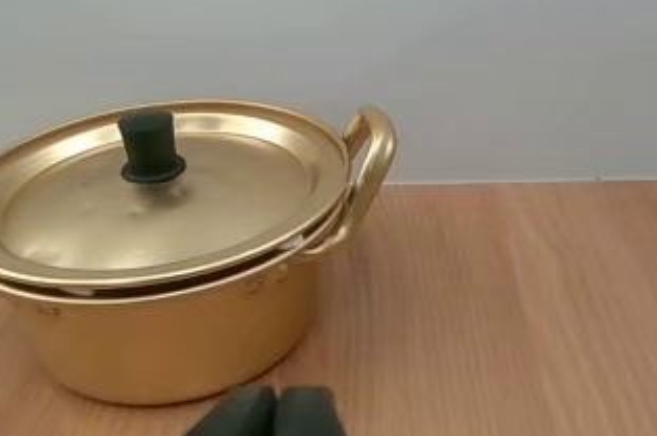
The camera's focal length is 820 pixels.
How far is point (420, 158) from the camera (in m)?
0.496
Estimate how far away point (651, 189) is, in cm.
48.6
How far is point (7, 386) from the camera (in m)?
0.352
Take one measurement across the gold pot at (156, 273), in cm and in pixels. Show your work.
Actual span ≈ 12.4 cm
Edge pixels: (125, 109), (183, 399)
Apparent span = sqrt((183 - 125)^2 + (399 - 109)^2) = 296 px
